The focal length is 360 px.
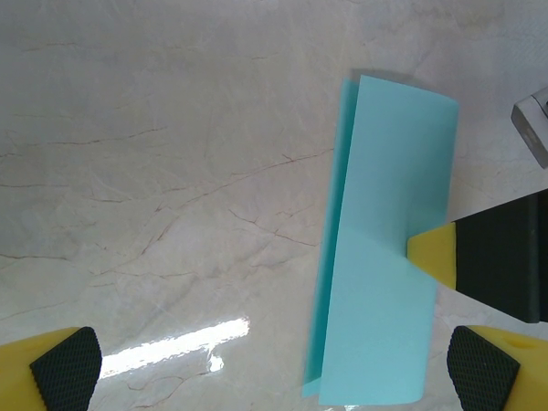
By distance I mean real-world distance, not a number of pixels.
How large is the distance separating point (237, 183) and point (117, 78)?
2.67 inches

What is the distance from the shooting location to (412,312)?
0.774 feet

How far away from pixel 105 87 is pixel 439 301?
0.292m

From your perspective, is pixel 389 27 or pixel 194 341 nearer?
pixel 194 341

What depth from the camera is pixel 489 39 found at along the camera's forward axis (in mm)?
322

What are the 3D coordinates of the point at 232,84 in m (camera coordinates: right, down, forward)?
(-0.019, -0.057, 0.168)

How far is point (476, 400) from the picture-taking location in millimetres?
83

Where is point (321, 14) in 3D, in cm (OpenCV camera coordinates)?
(2.7, -10.6, 19.9)

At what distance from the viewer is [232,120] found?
0.169 meters

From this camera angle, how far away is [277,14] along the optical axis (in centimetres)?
18.0

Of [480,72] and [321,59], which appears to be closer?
[321,59]

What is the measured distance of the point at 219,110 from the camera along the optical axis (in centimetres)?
16.5

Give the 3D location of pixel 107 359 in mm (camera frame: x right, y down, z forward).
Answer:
(-67, 62, 141)

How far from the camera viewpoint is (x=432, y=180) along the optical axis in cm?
24.9

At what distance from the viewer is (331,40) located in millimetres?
205

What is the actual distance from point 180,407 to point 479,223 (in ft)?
0.551

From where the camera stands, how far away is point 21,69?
119 millimetres

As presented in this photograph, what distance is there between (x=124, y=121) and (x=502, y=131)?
1.174 feet

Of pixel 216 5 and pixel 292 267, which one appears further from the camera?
pixel 292 267

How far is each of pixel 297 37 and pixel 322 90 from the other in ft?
0.103

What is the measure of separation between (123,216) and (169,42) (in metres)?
0.074

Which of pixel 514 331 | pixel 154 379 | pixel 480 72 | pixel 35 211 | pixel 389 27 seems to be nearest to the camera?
pixel 35 211

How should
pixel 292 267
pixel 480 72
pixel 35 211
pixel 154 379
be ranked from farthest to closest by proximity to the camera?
pixel 480 72
pixel 292 267
pixel 154 379
pixel 35 211
